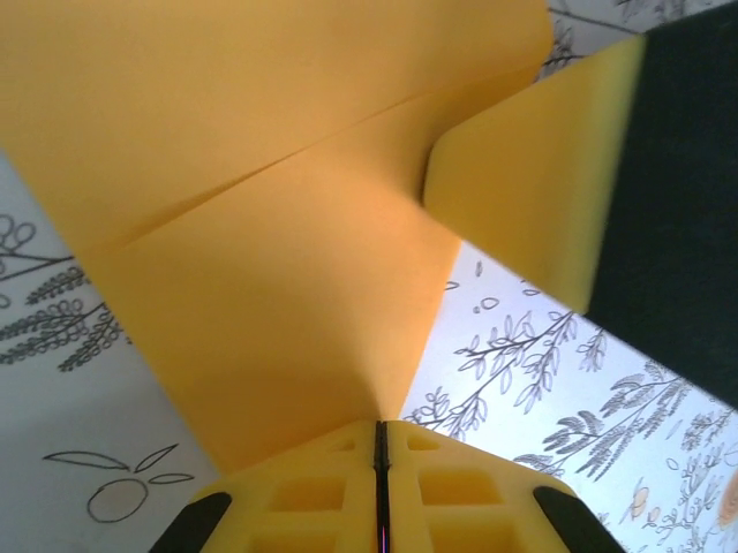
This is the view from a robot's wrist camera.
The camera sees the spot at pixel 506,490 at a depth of 6 cm.
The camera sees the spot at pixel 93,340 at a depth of 7 cm.
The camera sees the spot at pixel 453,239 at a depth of 10 cm.
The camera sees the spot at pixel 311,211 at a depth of 8 cm.
